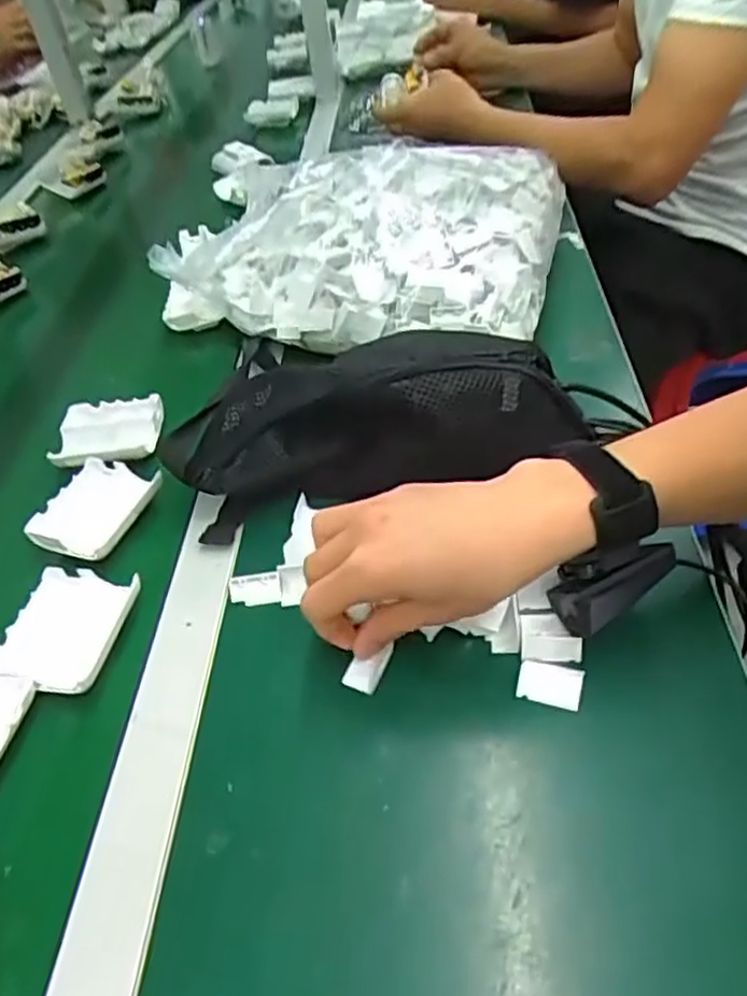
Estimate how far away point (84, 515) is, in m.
0.530
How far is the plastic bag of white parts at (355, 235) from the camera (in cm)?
72.4
